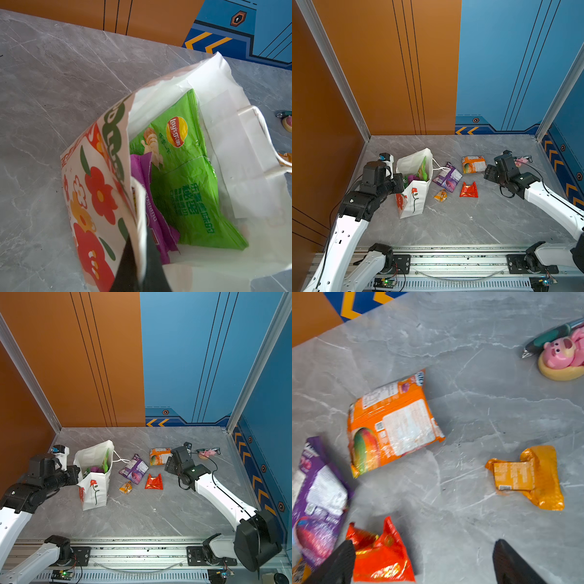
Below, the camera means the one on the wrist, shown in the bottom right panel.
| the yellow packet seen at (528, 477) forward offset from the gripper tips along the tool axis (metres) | 0.112 |
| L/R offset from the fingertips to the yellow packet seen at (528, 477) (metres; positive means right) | 0.127 |
